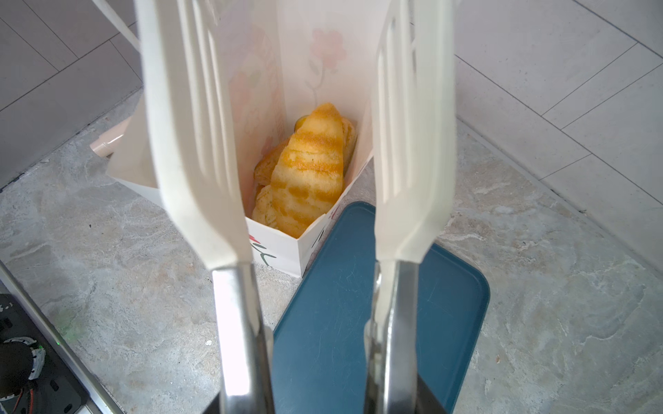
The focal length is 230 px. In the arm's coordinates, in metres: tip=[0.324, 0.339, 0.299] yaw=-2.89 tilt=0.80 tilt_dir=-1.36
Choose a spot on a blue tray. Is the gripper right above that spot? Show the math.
Blue tray: pixel (318, 367)
Where the gripper would land: (308, 321)
Gap right in the image ≈ 0.016 m
Gap up in the image ≈ -0.058 m
Image right, in the arm's axes = (cos(yaw), sin(yaw)) = (cos(-2.89), sin(-2.89)) = (-0.969, -0.249)
Image up, in the arm's axes = (-sin(yaw), cos(yaw)) = (0.249, -0.969)
Move = gap right × image right + gap up × image up = 0.016 × (-0.969, -0.249) + (-0.058) × (0.249, -0.969) = (-0.030, 0.052) m
New position = tip + move = (0.324, 0.339) + (-0.030, 0.052) = (0.294, 0.391) m
Length of the move = √((-0.030)² + 0.052²) = 0.060 m
Lined up (within 0.02 m)? 0.060 ≥ 0.02, so no
